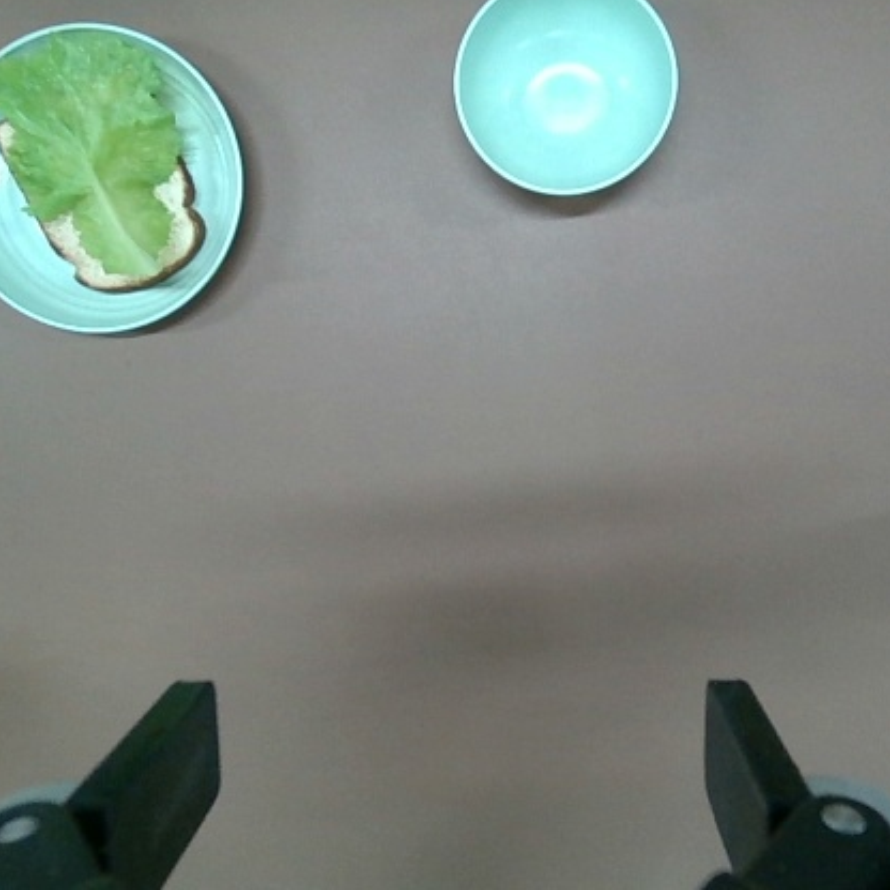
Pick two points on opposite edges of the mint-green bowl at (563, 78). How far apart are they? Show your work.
Real span ≈ 13.5 cm
Opposite edges: (454, 81), (677, 81)
Apparent span = 677 - 454 = 223 px
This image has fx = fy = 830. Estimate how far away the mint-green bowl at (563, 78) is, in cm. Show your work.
Depth = focal length × real span / apparent span = 830 × 13.5 / 223 = 50.2 cm
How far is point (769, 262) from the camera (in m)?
0.553
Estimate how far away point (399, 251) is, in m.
0.558
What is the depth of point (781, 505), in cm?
56.7
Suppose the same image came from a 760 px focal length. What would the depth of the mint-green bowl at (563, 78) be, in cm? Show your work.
Depth = focal length × real span / apparent span = 760 × 13.5 / 223 = 46.0 cm
